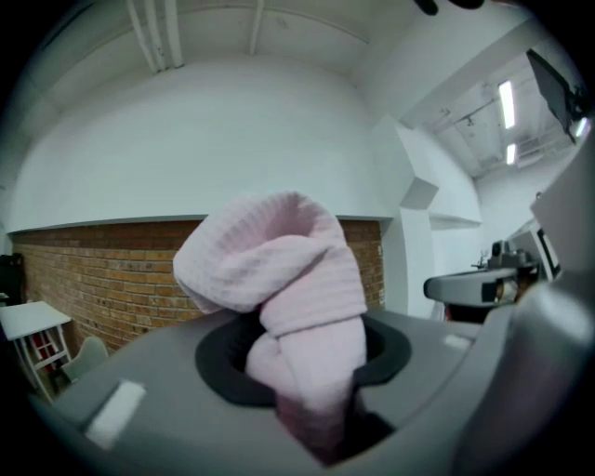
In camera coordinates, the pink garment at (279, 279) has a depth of 0.075 metres.
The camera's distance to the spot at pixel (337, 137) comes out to 0.783 metres.
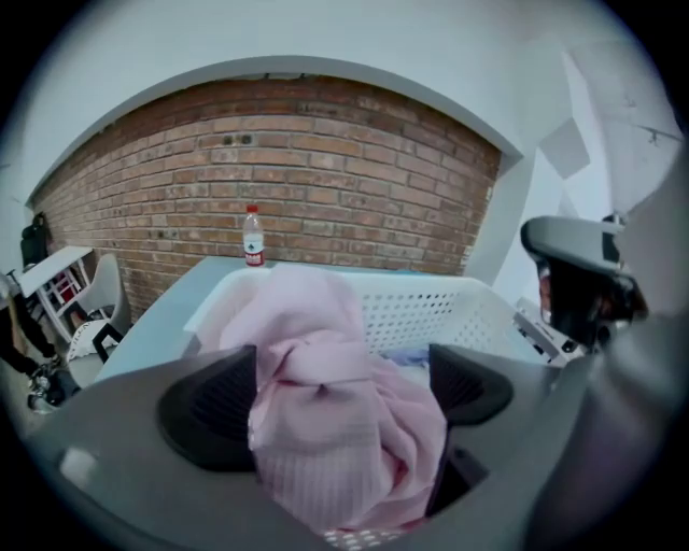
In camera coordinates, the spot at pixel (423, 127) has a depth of 0.448 metres.
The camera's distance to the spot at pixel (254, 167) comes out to 0.457 metres.
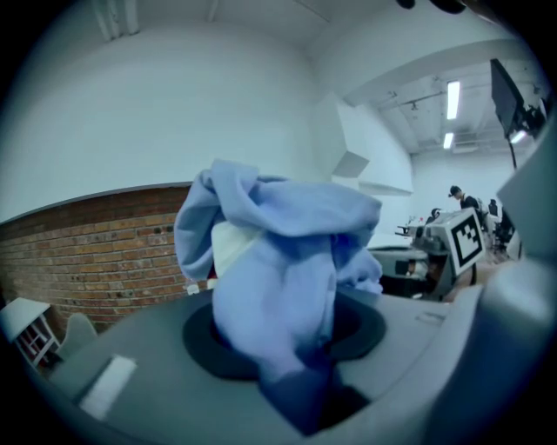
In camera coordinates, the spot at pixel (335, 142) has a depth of 0.837 metres.
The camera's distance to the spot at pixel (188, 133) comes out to 0.508 metres.
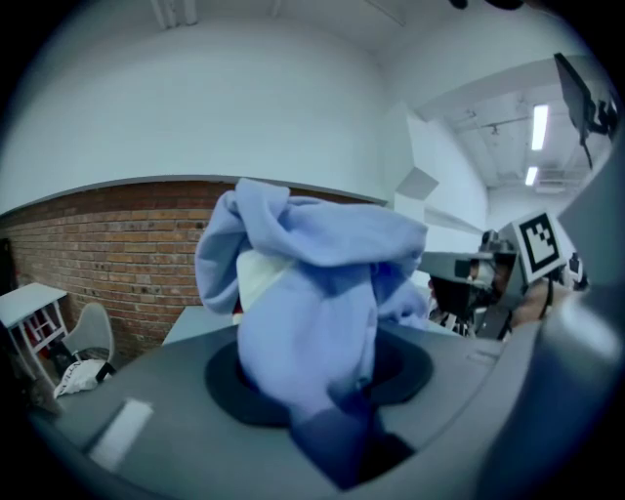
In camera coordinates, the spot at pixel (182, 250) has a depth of 0.619 metres.
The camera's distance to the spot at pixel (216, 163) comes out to 0.534 metres.
